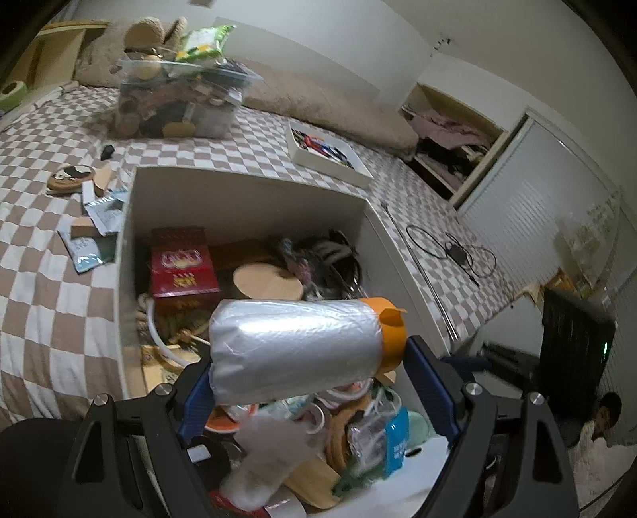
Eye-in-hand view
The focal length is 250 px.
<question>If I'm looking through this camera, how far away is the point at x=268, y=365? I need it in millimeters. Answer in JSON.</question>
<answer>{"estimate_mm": 83}</answer>
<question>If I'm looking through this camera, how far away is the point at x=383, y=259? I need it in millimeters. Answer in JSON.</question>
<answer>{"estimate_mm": 282}</answer>
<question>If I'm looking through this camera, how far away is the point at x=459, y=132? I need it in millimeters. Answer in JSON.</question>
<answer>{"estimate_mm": 1163}</answer>
